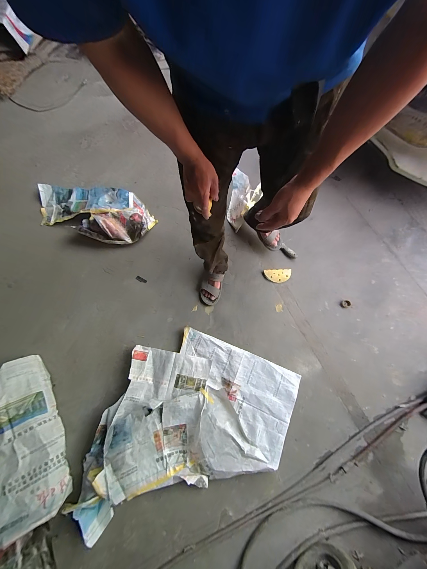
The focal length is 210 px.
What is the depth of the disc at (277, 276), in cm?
106.6
